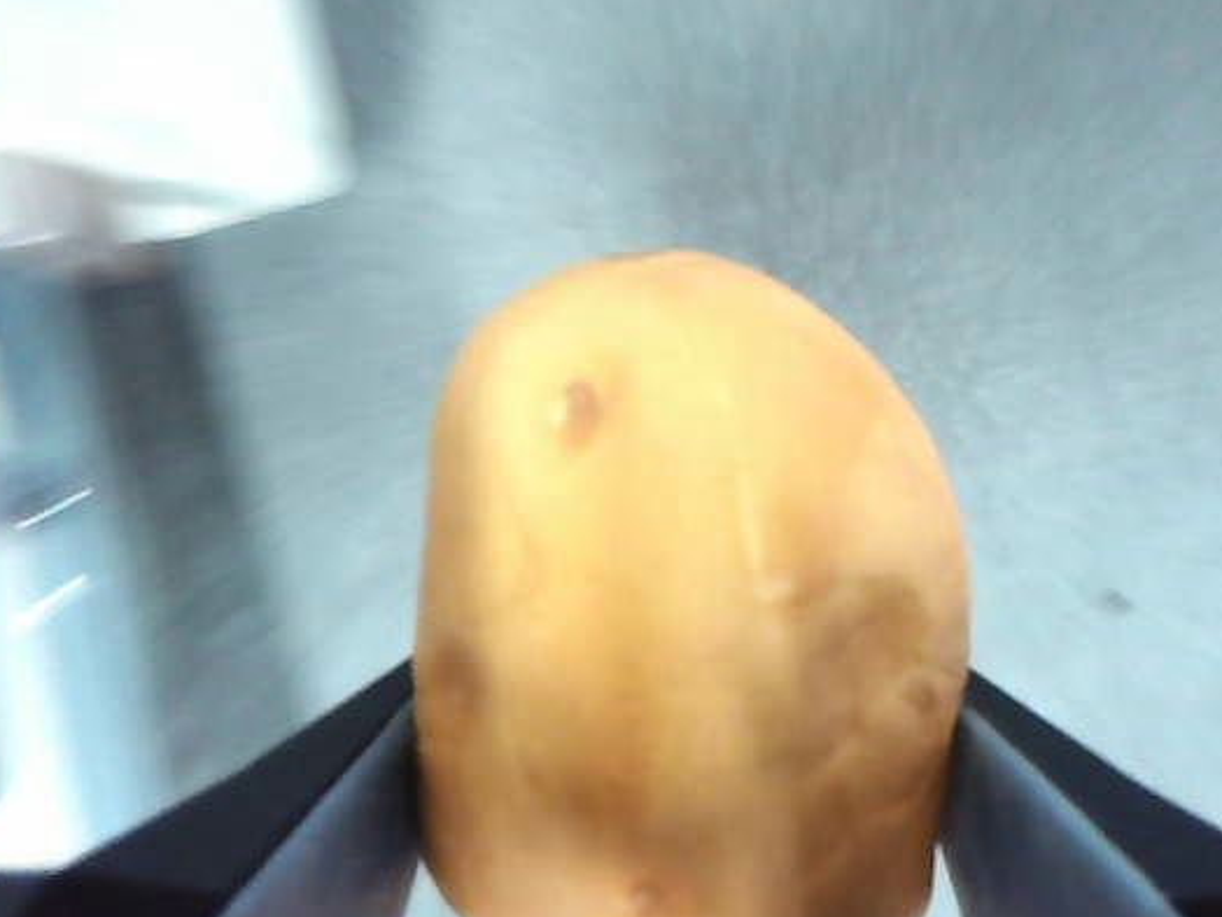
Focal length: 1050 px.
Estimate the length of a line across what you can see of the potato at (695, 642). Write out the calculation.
Actual size ~ 5.5 cm
Edge pixels: (416, 642), (968, 642)
Size in the image = 968 - 416 = 552 px
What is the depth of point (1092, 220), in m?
0.239
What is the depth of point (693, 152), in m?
0.246
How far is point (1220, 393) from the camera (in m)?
0.238
